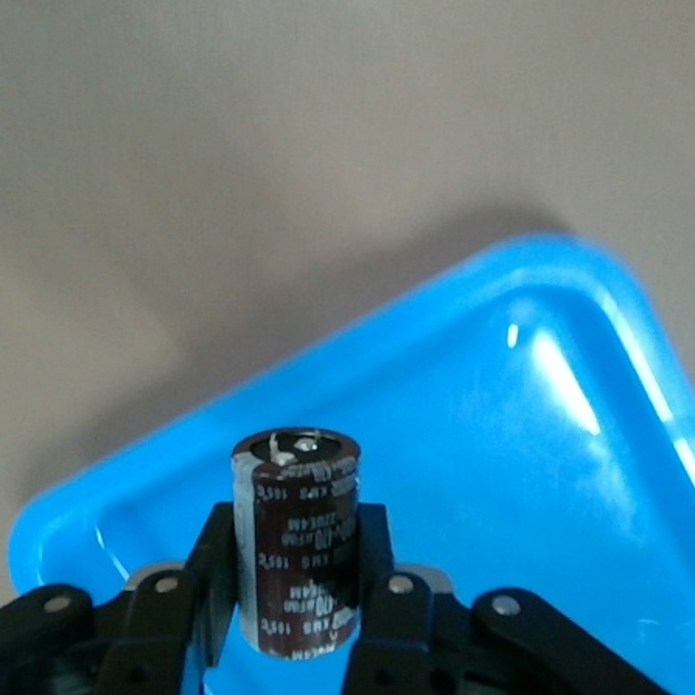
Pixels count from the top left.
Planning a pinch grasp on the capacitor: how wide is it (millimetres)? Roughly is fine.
27 millimeters
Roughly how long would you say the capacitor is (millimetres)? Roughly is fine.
52 millimeters
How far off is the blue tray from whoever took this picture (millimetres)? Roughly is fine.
233 millimeters
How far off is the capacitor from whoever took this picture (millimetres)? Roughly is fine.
129 millimeters
